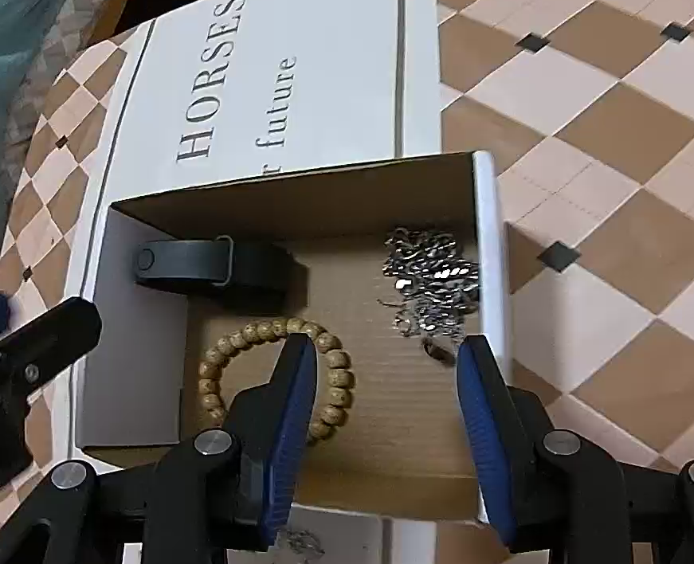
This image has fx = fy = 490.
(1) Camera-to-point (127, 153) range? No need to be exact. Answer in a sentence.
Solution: Looking through the camera, point (127, 153) is about 33 centimetres away.
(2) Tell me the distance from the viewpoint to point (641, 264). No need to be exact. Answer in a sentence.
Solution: The image puts point (641, 264) at a depth of 19 centimetres.
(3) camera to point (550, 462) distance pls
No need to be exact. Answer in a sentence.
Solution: Point (550, 462) lies at roughly 7 centimetres from the camera.
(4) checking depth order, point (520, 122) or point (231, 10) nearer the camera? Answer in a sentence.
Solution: Looking at point (520, 122) and point (231, 10), the camera sits closer to point (520, 122).
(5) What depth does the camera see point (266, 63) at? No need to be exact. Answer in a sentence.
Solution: From the lens, point (266, 63) is about 30 centimetres away.
